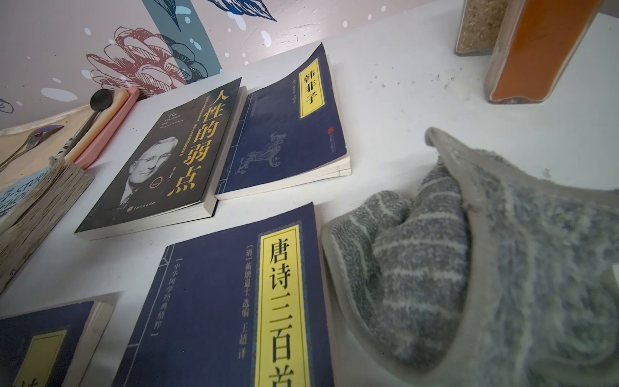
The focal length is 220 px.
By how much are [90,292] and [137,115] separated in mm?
365

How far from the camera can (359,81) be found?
0.235 meters

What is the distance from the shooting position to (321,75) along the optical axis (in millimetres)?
229

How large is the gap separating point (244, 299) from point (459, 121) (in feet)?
0.613

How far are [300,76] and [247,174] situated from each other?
14.1cm

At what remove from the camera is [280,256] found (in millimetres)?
120

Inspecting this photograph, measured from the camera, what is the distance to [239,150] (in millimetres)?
204

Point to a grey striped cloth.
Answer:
(468, 268)

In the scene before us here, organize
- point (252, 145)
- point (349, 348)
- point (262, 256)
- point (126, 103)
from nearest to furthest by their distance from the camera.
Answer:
1. point (349, 348)
2. point (262, 256)
3. point (252, 145)
4. point (126, 103)

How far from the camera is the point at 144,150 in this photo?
0.255 metres

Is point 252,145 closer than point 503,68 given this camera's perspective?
No

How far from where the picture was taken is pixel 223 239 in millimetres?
144

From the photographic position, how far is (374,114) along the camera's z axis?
194 mm

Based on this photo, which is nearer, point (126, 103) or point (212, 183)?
point (212, 183)

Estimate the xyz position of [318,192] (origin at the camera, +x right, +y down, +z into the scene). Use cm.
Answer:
(0.7, -0.6, 15.8)

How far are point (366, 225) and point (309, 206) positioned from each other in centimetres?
3.9

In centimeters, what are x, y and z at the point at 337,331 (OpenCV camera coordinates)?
(1.3, 5.7, 10.0)

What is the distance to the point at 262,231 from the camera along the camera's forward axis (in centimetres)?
13.5
